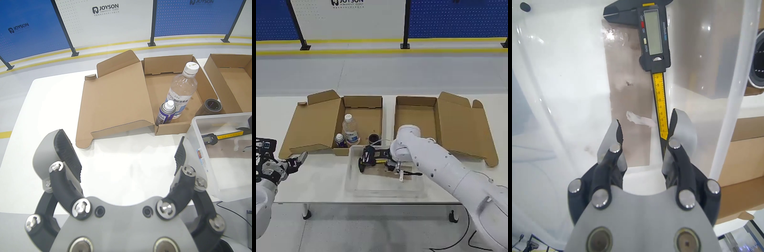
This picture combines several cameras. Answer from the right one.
If you measured from the camera, how much farther would point (537, 135) be than the digital caliper near (654, 43)? I need it in mm. Just the number.
=> 58
Find the real distance, not the image one, between point (760, 71) and point (548, 178). I need it in mm. Just the number.
=> 341
Is point (587, 123) more in the foreground than point (581, 48)? Yes or no?
=> no
Checking: how far is point (587, 123) from the digital caliper near (654, 43)? I need it in mm. Just the number.
=> 134
Guess how far point (760, 71) is from the lens. I need it in mm. Just the number.
=> 89
Which is the more distant of point (715, 61) and point (603, 126)?
=> point (603, 126)
